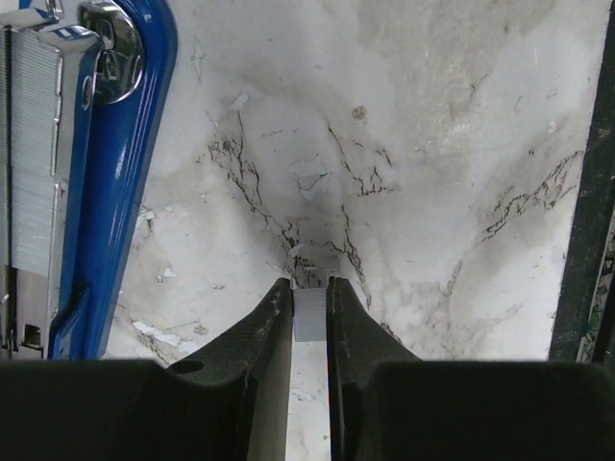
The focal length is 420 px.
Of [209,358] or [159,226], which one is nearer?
[209,358]

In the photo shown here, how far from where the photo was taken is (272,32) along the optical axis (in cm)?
11.4

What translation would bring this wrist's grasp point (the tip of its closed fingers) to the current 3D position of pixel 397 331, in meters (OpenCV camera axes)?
(0.035, 0.022, 0.022)

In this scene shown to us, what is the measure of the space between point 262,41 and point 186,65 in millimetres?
23

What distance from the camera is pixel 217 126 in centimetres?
12.8

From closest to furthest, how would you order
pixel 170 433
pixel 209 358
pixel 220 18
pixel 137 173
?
pixel 170 433, pixel 209 358, pixel 220 18, pixel 137 173

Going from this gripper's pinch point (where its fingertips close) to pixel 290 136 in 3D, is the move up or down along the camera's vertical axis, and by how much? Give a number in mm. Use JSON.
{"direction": "up", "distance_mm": 49}

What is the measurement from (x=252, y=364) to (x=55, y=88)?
0.241 feet

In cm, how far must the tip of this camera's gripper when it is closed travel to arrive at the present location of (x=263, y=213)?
3.2

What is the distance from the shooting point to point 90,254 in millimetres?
146

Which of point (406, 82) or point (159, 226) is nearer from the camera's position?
point (406, 82)

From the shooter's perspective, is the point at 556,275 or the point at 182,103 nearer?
the point at 182,103

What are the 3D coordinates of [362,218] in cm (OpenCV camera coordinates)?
(1.9, -0.4, 14.3)

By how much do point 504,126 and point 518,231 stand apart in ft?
0.133

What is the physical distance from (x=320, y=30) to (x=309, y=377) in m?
0.144

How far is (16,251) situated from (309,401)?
0.448 feet

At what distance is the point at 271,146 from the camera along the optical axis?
13.1cm

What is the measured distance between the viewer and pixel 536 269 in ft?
0.498

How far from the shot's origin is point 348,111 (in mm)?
124

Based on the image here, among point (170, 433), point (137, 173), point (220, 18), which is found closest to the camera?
point (170, 433)

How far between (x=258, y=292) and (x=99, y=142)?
2.97 inches

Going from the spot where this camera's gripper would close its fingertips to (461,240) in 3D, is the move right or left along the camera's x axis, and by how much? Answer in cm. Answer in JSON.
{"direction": "right", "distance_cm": 5.3}

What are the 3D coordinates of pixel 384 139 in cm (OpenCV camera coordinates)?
(2.4, -2.8, 12.8)

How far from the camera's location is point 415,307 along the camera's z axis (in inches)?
6.46

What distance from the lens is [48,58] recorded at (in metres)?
0.091

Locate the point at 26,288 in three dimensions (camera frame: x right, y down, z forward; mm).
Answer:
(-85, 18, 131)

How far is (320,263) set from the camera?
6.08 inches
